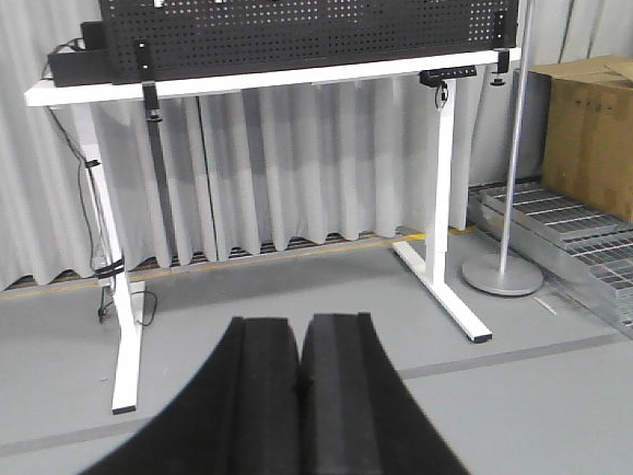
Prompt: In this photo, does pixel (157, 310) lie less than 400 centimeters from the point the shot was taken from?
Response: yes

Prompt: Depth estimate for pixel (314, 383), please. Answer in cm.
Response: ~10 centimeters

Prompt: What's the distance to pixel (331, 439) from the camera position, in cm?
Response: ~9 centimeters

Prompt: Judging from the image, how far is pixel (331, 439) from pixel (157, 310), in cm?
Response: ~187 centimeters

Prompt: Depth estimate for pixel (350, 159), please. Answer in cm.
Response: ~210 centimeters

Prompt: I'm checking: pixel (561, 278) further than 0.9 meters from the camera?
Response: yes

